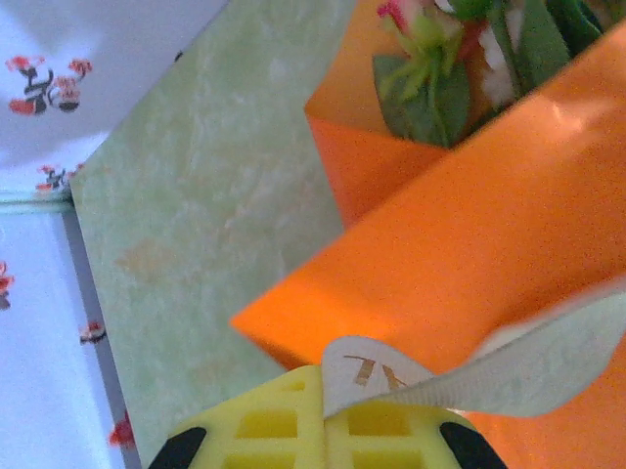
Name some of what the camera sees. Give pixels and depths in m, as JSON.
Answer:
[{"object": "orange paper", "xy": [489, 254], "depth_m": 0.190}]

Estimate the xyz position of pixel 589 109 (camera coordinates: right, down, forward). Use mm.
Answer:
(112, -51, 154)

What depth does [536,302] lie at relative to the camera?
0.618 ft

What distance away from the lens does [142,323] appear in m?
0.511

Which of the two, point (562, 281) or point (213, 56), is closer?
point (562, 281)

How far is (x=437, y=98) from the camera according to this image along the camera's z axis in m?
0.222

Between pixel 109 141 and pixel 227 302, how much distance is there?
295 millimetres

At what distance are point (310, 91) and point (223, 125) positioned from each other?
0.109 metres

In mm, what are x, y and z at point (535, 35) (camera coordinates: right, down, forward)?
(92, -83, 157)

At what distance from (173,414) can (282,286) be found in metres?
0.362

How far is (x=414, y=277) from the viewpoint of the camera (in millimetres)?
209

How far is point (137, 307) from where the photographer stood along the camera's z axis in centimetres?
51.3

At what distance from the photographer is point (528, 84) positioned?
16.8 centimetres

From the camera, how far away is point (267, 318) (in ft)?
0.819

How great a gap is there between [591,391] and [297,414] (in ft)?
0.606

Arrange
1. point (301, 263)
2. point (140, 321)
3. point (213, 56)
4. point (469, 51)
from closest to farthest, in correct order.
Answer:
point (469, 51) → point (301, 263) → point (213, 56) → point (140, 321)

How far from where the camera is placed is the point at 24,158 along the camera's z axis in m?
0.506

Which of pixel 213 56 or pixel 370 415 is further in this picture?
pixel 213 56
